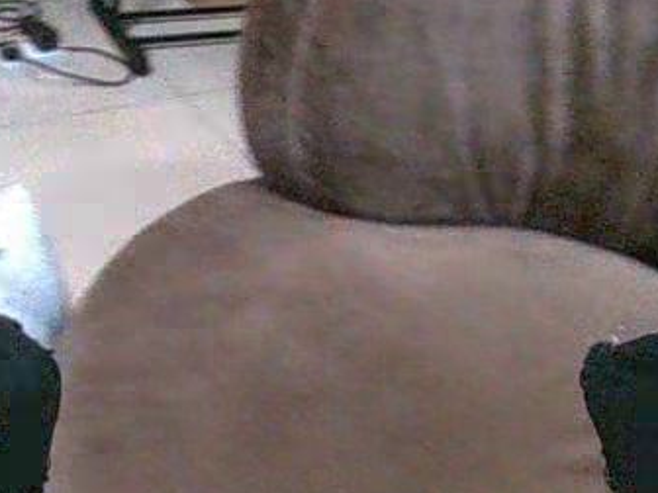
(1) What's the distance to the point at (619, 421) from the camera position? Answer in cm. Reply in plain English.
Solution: In camera coordinates, the point at (619, 421) has a depth of 9.9 centimetres.
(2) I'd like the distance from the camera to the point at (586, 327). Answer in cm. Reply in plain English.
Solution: The z-distance from the camera to the point at (586, 327) is 52.5 centimetres.
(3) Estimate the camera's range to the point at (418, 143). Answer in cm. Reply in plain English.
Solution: The depth of the point at (418, 143) is 58.2 centimetres.
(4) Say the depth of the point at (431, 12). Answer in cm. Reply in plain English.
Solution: The image puts the point at (431, 12) at a depth of 54.4 centimetres.
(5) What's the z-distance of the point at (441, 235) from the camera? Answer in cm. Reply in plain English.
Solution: The depth at the point at (441, 235) is 60.4 centimetres.
